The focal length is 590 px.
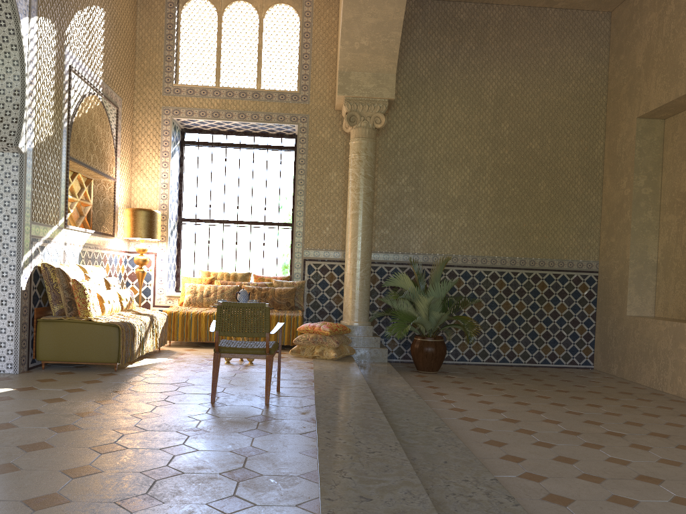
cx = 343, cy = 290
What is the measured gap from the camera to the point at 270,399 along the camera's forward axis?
24.2 feet

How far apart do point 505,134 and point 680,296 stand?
5.12 meters

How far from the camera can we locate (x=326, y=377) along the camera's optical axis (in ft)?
29.9

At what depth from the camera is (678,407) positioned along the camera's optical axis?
982 centimetres

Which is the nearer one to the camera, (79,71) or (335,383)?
(335,383)

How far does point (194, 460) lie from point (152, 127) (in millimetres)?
10265

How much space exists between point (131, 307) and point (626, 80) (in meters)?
11.4

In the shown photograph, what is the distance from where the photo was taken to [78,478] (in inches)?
171

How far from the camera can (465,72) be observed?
13.6 metres

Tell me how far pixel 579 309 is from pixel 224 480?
11512mm

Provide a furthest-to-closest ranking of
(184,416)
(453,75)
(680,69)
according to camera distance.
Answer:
(453,75), (680,69), (184,416)

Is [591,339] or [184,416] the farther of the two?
[591,339]

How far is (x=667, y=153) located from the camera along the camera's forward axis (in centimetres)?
1242

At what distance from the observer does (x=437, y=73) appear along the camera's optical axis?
44.6 feet

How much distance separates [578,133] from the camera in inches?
544

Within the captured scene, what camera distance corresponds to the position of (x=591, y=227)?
1389cm

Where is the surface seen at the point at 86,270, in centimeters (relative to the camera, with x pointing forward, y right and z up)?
(1020, -442, 33)

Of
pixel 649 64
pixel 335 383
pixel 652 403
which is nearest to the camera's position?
pixel 335 383

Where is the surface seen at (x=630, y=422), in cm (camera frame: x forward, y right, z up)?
(854, 414, -191)

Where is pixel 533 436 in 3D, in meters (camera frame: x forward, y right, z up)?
(7.52, 2.42, -1.86)

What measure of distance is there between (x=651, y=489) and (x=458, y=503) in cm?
233

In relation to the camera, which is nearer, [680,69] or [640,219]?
[680,69]

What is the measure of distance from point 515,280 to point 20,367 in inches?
403
